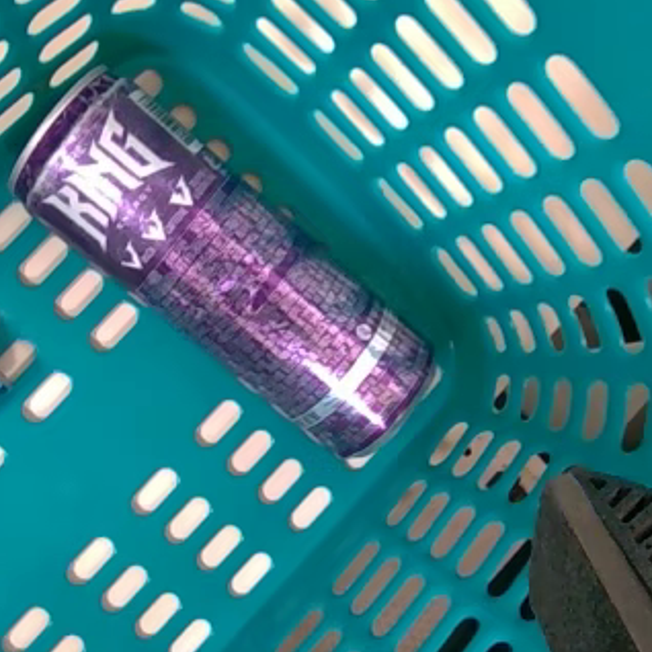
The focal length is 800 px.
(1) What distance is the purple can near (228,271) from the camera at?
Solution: 26.4 centimeters from the camera.
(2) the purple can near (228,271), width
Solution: Looks like 5.2 centimeters.
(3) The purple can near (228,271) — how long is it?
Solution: Roughly 15.2 centimeters.
